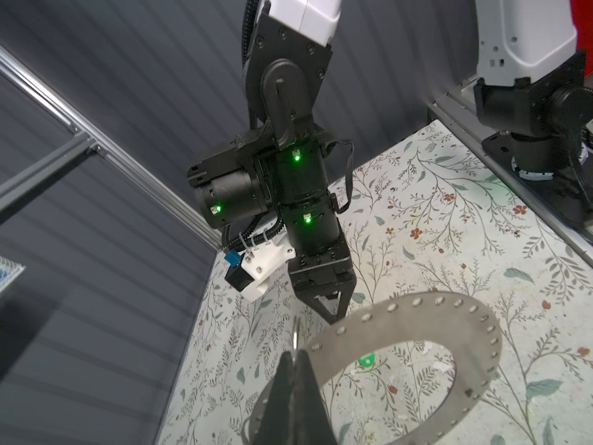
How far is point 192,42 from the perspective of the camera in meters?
0.525

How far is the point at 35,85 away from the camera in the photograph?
56.6 cm

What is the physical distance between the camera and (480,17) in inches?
10.07

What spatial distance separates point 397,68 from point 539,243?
1.402ft

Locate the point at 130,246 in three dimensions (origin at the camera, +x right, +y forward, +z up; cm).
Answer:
(-42.4, 63.0, -5.7)

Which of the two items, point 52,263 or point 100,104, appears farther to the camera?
point 100,104

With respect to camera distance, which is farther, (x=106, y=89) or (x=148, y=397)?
(x=106, y=89)

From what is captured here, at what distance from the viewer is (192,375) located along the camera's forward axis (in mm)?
533

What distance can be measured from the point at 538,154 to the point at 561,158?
2.4 centimetres

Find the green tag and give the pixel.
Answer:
(365, 360)

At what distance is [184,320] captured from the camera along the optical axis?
674 millimetres

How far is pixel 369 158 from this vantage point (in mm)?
682

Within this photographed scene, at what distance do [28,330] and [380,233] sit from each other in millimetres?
637

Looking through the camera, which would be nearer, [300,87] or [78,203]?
[300,87]

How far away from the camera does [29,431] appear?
1.261 feet

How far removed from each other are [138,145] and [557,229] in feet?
2.810

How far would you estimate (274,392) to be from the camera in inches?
2.85

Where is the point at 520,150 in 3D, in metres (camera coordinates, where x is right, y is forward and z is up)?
(0.289, 0.325, 0.087)
